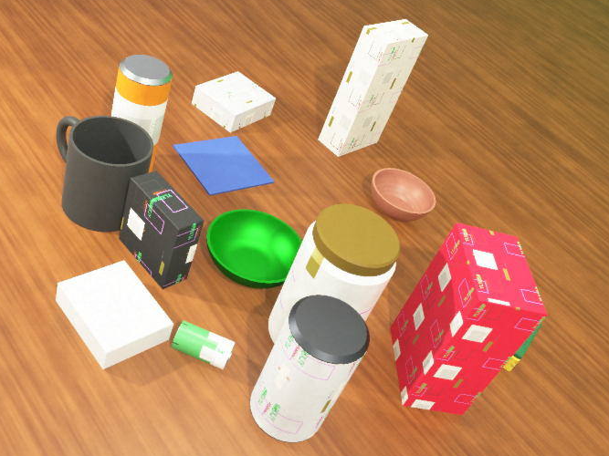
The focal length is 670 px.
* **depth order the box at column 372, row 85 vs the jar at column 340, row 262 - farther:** the box
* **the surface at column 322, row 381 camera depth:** 506 mm
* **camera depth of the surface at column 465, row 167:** 995 mm
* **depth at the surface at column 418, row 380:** 612 mm
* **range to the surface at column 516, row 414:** 672 mm
